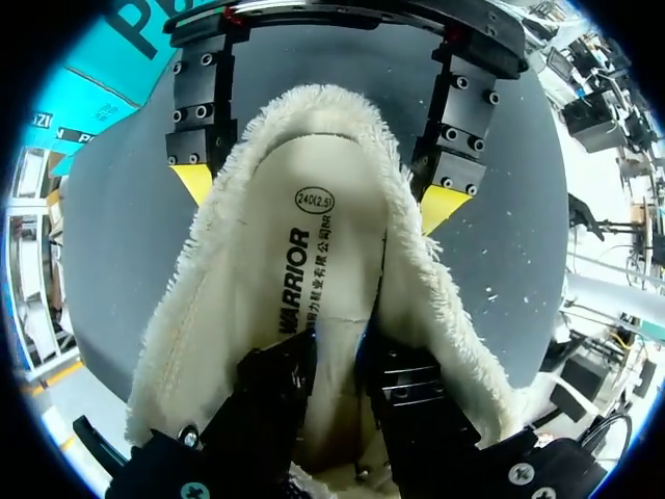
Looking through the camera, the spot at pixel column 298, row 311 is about 98 millimetres away.
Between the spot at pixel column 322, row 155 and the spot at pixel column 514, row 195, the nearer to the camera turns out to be the spot at pixel column 322, row 155.
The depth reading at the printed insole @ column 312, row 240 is 97 millimetres.
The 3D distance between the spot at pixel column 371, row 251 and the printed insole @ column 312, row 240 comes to 26 millimetres.
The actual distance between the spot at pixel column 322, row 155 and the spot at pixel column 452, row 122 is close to 58 millimetres.
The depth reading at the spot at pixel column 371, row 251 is 94 millimetres.
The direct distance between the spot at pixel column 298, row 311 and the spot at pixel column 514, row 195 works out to 161 millimetres.
